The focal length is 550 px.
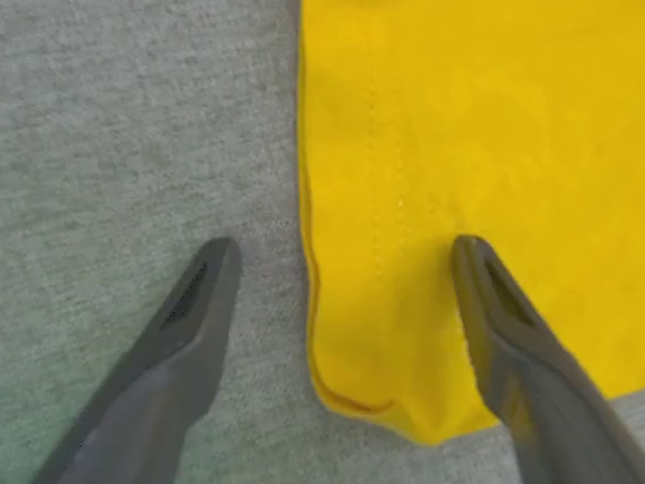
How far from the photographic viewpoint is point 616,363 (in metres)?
0.113

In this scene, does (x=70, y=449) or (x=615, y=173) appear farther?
(x=615, y=173)

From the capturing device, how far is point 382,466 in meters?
0.101

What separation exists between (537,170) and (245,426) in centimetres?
7.2

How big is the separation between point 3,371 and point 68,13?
0.058 m

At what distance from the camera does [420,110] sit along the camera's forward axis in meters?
0.098

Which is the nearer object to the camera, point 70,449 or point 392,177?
point 70,449

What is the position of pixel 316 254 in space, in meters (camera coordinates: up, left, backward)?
(-0.002, 0.001, -0.095)

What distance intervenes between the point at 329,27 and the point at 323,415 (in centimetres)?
6.8

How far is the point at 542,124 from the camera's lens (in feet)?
0.340

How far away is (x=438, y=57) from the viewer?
9.9 cm

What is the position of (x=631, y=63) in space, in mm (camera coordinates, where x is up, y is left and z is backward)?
(37, -63, -109)

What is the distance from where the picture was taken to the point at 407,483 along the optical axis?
0.102 metres

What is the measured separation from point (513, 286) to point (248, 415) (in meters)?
0.049

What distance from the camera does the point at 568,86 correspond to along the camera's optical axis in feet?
0.345

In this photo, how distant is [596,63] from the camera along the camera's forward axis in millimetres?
107

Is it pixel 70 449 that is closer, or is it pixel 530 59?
pixel 70 449

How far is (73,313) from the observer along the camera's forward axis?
88 mm

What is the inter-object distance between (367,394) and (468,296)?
2.5 cm

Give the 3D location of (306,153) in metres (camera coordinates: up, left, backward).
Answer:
(0.016, 0.003, -0.094)
